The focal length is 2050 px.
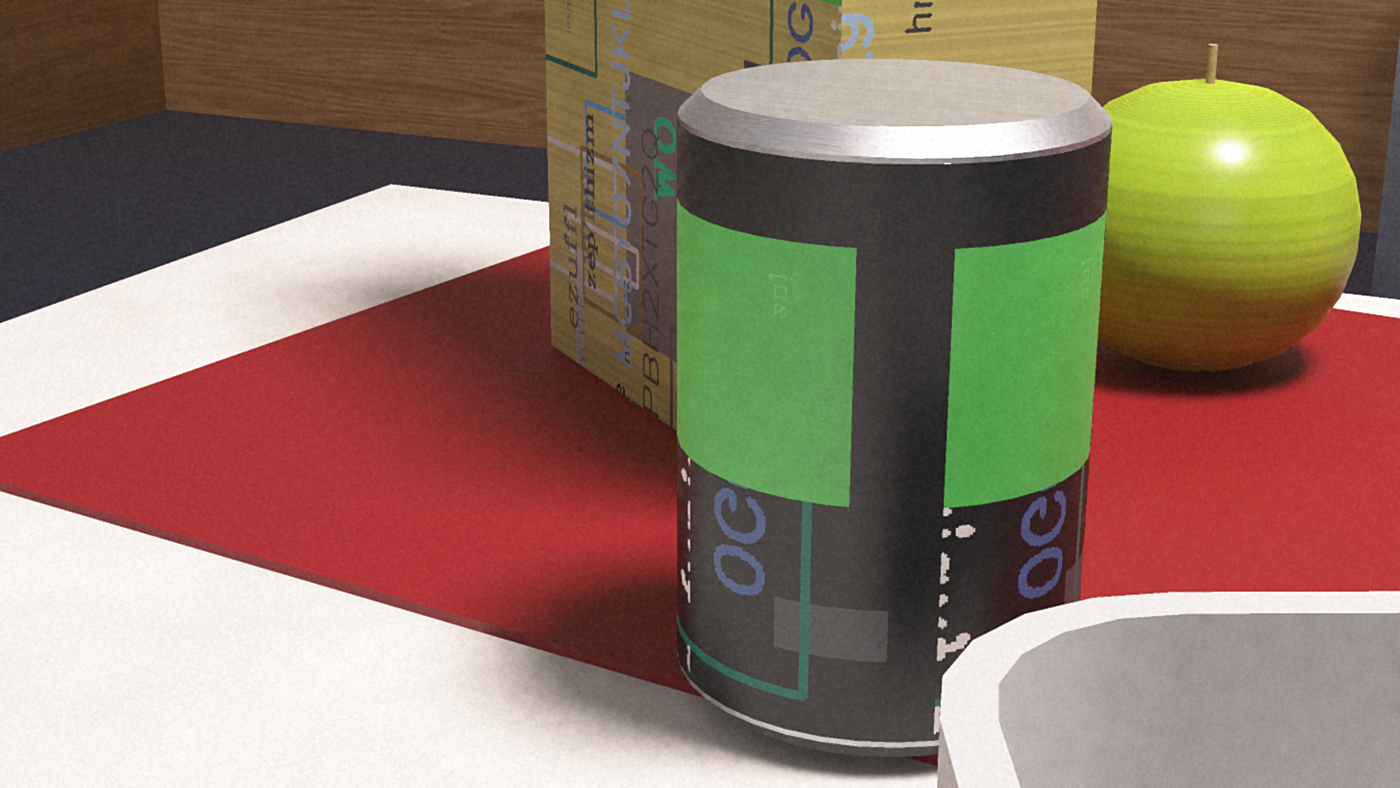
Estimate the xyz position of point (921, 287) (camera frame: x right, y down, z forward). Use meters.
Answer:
(0.035, -0.017, 0.323)

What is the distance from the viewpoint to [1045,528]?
1.140ft

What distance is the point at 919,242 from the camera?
0.321 meters

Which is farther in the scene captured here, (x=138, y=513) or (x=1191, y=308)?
(x=1191, y=308)

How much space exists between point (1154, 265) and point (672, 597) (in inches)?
7.01

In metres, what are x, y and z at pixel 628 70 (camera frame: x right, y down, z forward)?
(-0.018, -0.080, 0.507)

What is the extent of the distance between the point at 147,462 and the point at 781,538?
0.209 m

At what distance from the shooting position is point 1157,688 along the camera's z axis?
0.951 feet

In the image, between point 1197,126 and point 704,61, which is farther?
point 1197,126

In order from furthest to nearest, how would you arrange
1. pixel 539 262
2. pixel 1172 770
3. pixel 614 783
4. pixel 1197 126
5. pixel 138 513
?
1. pixel 539 262
2. pixel 1197 126
3. pixel 138 513
4. pixel 614 783
5. pixel 1172 770

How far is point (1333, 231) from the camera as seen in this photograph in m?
0.527

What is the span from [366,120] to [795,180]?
4576 millimetres

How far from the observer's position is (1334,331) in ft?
1.963

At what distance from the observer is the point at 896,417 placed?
33.0 centimetres

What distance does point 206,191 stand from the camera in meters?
4.180

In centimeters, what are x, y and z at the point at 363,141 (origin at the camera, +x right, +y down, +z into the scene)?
(-76.7, -57.6, 466.9)

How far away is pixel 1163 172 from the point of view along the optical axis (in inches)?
20.56

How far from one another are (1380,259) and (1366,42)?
0.856 metres

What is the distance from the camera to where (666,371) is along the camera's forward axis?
1.680 ft

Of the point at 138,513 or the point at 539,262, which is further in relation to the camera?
the point at 539,262

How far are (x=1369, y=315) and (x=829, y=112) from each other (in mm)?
337

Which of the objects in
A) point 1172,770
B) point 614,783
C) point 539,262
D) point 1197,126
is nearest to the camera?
point 1172,770

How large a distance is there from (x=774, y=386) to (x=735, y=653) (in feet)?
0.168
